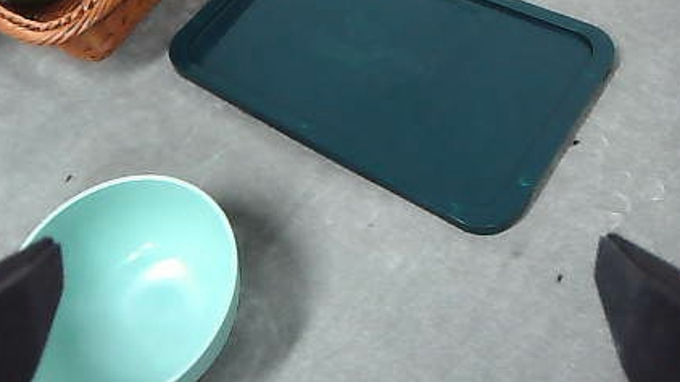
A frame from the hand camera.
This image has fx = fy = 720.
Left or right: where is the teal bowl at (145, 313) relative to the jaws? Left
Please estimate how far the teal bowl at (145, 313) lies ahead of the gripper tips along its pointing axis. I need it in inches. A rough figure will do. 9 inches
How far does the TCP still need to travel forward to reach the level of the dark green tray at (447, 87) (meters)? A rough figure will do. 0.32 meters
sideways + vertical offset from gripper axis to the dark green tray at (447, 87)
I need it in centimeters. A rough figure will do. 7 centimeters right; 10 centimeters down
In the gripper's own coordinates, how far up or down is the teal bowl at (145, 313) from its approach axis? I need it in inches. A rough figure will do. 7 inches down
